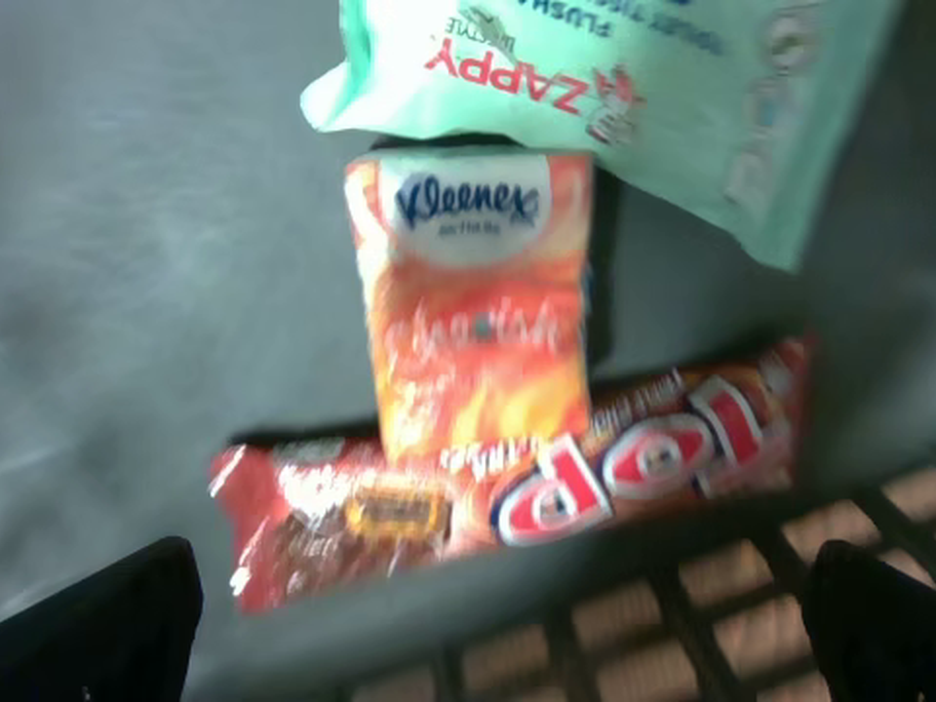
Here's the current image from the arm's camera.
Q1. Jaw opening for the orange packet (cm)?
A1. 5 centimeters.

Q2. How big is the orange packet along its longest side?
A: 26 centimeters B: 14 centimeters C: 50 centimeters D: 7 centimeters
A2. D

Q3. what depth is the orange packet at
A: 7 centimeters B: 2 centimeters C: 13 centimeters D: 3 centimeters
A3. C

